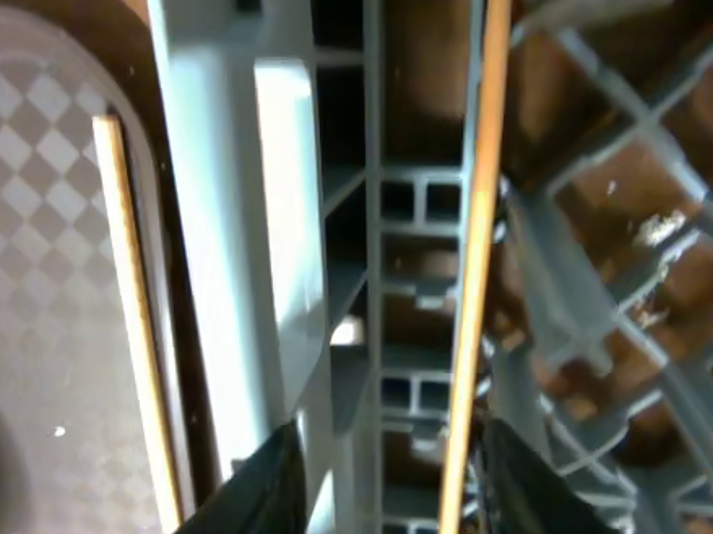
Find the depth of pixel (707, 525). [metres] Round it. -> Around 0.18 metres
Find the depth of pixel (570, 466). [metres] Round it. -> Around 0.17 metres
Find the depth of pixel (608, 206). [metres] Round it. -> Around 0.16 metres
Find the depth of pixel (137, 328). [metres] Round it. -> Around 0.20 metres
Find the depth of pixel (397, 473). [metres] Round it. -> Around 0.20 metres
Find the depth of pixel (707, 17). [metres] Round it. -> Around 0.13 metres
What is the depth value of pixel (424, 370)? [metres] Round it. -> Around 0.18 metres
